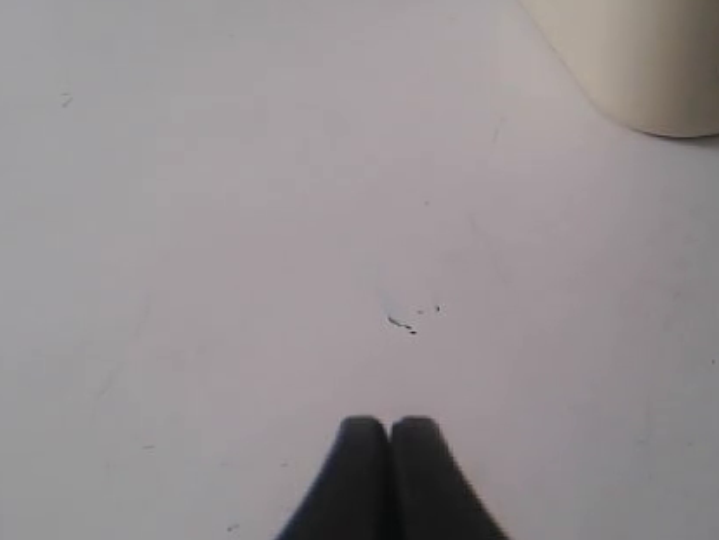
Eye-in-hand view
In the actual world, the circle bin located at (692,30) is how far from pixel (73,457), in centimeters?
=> 30.0
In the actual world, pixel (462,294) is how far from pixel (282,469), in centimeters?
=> 10.5
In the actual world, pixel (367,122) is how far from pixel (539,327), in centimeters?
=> 16.9
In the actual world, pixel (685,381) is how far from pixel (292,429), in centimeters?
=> 13.8
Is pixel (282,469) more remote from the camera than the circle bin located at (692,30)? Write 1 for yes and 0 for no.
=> 0
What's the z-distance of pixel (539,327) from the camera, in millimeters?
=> 324
